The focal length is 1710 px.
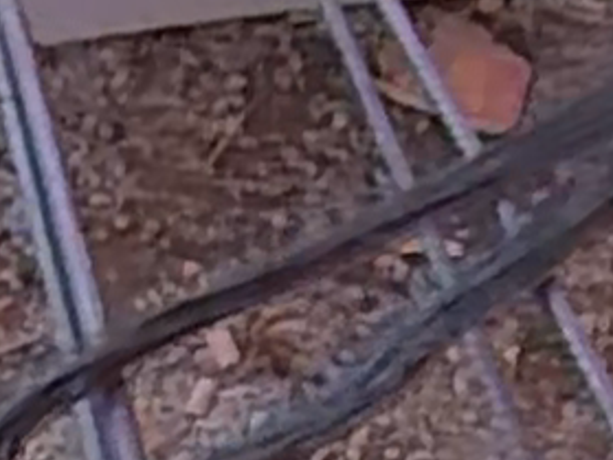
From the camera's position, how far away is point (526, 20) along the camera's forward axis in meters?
1.134

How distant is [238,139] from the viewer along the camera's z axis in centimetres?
101.4

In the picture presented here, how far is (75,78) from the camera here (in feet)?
3.300

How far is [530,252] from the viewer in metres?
0.614

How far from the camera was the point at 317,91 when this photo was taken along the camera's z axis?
41.44 inches

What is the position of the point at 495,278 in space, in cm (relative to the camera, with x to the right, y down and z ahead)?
(6.6, 1.7, 60.6)

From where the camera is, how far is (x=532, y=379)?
0.938m

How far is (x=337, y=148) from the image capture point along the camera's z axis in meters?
1.018

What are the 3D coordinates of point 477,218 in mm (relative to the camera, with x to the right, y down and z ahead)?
(64, -4, 651)

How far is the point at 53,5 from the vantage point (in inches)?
40.29

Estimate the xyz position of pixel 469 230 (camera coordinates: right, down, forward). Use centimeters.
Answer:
(6.1, 0.0, 65.3)

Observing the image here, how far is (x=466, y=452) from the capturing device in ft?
2.923

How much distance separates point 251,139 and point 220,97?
0.035 metres

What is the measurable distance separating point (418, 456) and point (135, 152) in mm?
248
